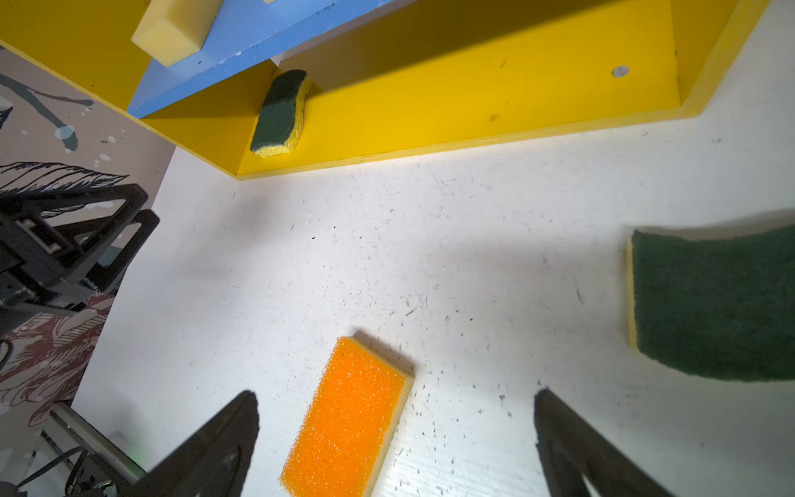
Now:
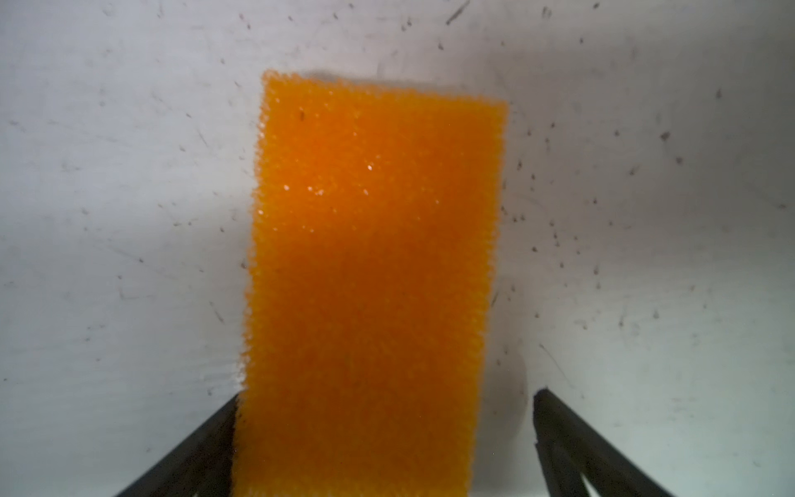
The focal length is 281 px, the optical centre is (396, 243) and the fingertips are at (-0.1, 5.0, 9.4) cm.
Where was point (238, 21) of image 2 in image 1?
[342, 302]
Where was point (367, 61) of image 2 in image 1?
[375, 325]
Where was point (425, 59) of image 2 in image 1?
[395, 329]
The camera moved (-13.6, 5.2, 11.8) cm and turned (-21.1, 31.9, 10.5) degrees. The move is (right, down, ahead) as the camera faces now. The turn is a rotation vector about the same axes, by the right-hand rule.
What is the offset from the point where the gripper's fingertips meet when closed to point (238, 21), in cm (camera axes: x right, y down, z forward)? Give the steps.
Match in image 1: (342, 302)
Lens distortion: small, but non-square pixels can throw off triangulation
Depth by eye ≈ 9.1 cm
Right of the camera ≈ -5.2 cm
Down from the camera ≈ -6.8 cm
Offset = (right, down, depth) - fingertips = (-5.2, -6.8, 9.1) - (-0.1, 5.0, 9.4) = (-5.1, -11.8, -0.3) cm
Between the fingers? no
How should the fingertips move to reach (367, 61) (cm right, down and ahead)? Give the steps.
Match in image 1: (375, 325)
Lens distortion: small, but non-square pixels can throw off triangulation
Depth by eye ≈ 9.5 cm
Right of the camera ≈ -1.0 cm
Down from the camera ≈ -5.8 cm
Offset = (right, down, depth) - fingertips = (-1.0, -5.8, 9.5) - (-0.1, 5.0, 9.4) = (-0.9, -10.8, 0.1) cm
Between the fingers? no
